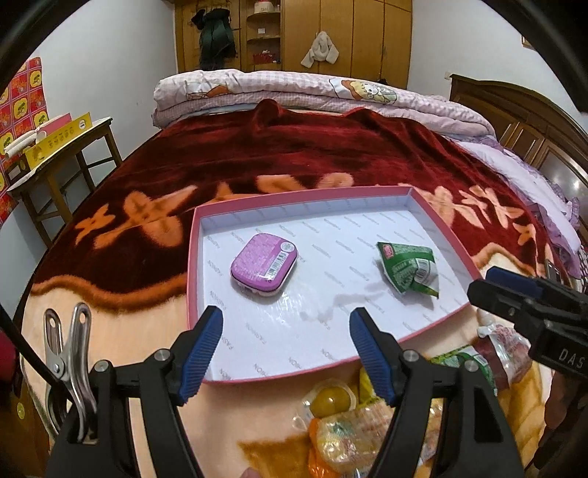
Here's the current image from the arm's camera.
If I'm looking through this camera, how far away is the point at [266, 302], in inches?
About 7.4 inches from the camera.

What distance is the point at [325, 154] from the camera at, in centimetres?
Its depth is about 42.0 centimetres.

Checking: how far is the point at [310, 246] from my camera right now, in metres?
It's 0.229 metres away.

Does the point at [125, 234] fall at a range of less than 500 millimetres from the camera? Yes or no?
yes

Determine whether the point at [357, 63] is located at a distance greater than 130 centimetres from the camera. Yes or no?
yes

